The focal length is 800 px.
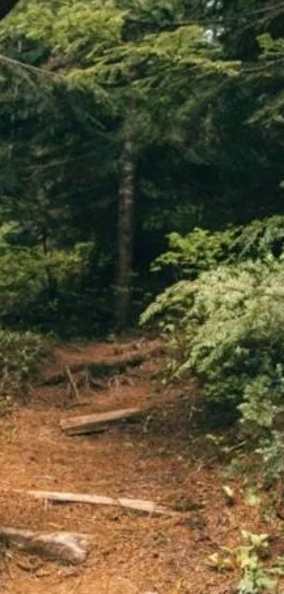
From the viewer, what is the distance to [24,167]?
1325cm

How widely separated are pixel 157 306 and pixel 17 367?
300 centimetres

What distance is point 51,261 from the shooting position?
14.3 m

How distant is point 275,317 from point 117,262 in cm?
811

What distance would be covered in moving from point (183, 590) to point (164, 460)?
2.33 metres

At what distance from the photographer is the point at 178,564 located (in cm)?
578

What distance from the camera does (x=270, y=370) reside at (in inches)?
286

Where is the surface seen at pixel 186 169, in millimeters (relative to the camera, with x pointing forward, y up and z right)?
(13778, 2122, 740)

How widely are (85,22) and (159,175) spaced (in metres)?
6.11

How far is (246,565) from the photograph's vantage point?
519cm

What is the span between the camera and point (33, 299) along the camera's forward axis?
13.5 metres

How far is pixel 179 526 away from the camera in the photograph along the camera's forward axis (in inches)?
250

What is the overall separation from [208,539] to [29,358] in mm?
5481

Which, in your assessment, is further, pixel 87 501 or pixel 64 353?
pixel 64 353

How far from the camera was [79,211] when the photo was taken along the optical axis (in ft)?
45.7

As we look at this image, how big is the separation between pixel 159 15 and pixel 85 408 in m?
5.10

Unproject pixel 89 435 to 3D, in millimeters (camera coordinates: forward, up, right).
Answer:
(8804, -1545, -581)

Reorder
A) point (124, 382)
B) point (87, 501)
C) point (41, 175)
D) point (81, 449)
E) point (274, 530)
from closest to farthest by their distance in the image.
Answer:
1. point (274, 530)
2. point (87, 501)
3. point (81, 449)
4. point (124, 382)
5. point (41, 175)

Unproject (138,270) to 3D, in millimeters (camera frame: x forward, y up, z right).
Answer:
(14729, 468, -76)

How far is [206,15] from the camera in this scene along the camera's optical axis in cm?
942

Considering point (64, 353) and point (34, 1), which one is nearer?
point (34, 1)

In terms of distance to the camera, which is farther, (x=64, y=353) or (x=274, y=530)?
(x=64, y=353)

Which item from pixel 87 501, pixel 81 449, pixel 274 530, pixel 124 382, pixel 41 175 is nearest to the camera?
pixel 274 530
